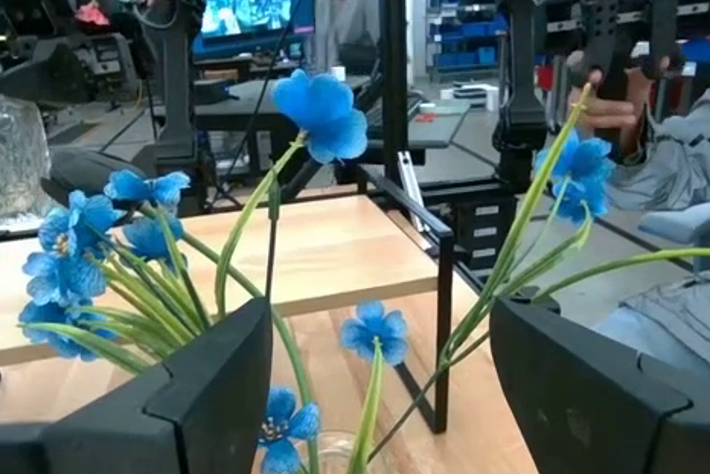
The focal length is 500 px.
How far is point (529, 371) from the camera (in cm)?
8.8
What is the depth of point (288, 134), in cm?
119.6
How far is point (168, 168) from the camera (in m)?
0.80
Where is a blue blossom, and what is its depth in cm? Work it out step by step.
Pixel: (313, 98)
Edges: (302, 130), (352, 95)
Span in pixels = sqrt((352 - 302)^2 + (130 - 95)^2) = 61 px
Actual span ≈ 2.1 cm
Depth = focal length * actual span / span in pixels = 500 * 2.1 / 61 = 17.2 cm
